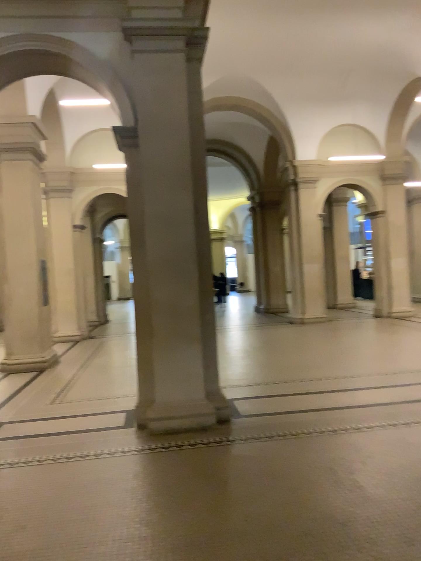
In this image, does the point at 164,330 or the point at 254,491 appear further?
the point at 164,330

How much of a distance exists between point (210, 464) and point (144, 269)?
2044 millimetres

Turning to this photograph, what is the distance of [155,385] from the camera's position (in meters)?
4.86

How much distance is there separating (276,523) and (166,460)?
4.35 feet

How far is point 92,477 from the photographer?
12.1 feet

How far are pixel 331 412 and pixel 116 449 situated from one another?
2219 millimetres

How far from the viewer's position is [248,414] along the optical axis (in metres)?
4.97

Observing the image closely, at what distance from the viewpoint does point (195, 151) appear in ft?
16.0

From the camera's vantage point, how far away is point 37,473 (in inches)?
151

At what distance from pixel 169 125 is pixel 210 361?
253cm

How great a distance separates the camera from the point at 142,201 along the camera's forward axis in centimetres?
483

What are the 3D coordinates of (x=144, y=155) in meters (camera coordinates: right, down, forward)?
(-0.68, -1.24, 4.85)

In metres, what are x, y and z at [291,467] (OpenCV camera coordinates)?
(0.65, 1.52, 3.67)

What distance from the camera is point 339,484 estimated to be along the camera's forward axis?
333 centimetres

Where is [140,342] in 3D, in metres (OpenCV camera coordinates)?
(-0.73, 0.72, 4.93)

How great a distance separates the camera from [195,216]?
4.83m

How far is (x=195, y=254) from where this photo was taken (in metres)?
4.84

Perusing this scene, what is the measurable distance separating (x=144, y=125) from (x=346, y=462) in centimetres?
373

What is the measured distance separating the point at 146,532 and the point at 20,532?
0.80m
